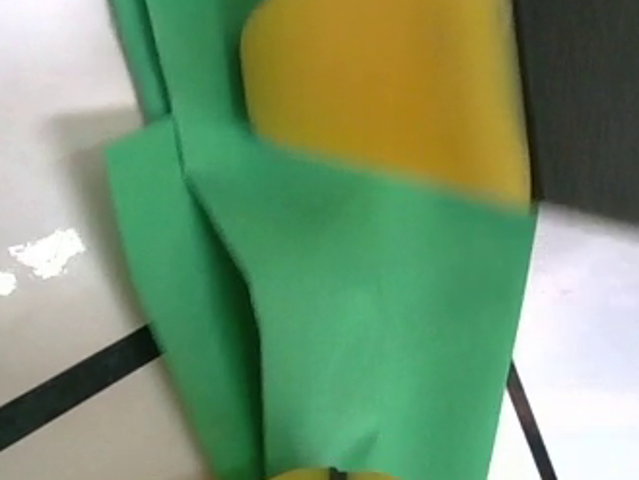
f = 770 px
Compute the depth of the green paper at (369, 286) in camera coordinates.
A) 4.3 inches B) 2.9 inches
A

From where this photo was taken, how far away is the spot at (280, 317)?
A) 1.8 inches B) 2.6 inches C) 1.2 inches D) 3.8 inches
D

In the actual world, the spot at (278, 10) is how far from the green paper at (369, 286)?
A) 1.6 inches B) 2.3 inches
A

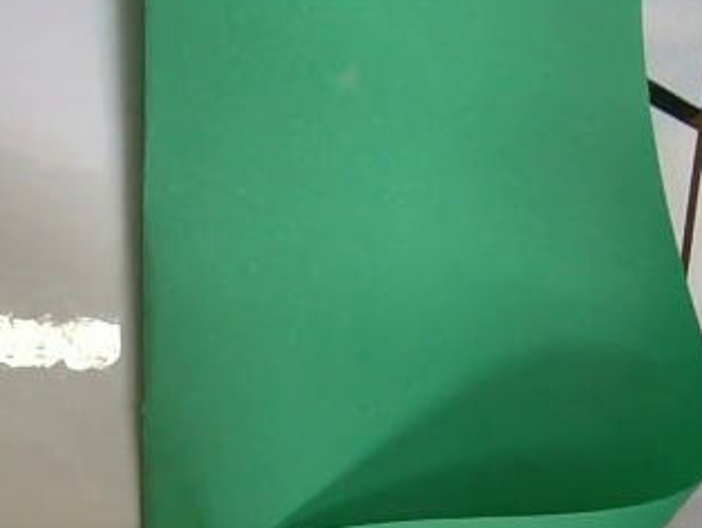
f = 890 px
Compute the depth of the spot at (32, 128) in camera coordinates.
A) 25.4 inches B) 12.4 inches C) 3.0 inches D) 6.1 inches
C

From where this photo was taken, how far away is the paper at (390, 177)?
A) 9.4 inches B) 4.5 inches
B

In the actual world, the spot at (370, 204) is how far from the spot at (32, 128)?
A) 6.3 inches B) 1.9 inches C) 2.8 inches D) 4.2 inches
B

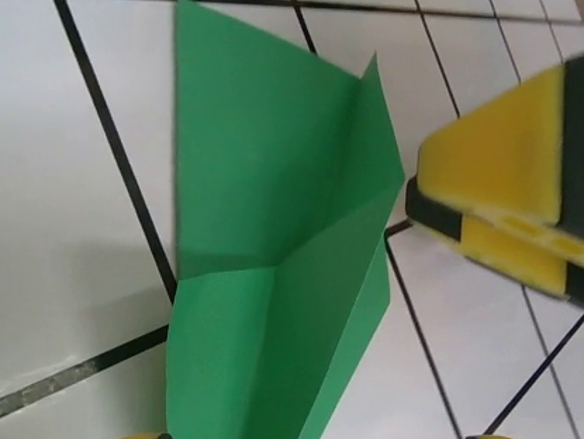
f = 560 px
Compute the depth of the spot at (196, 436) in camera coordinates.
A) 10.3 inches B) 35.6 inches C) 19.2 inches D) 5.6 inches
D

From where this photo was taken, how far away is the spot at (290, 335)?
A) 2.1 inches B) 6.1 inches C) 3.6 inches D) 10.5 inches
B

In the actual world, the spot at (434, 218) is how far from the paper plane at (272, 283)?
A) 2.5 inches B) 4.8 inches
A

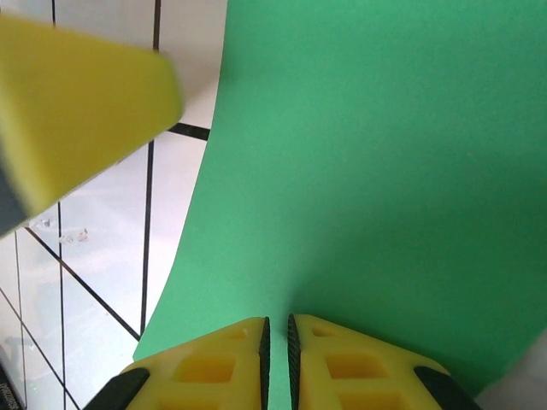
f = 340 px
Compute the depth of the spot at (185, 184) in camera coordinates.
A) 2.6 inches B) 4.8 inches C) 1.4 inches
B

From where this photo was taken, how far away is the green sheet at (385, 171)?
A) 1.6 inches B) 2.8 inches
B

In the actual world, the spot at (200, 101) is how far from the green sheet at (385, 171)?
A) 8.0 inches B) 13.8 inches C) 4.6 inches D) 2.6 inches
D

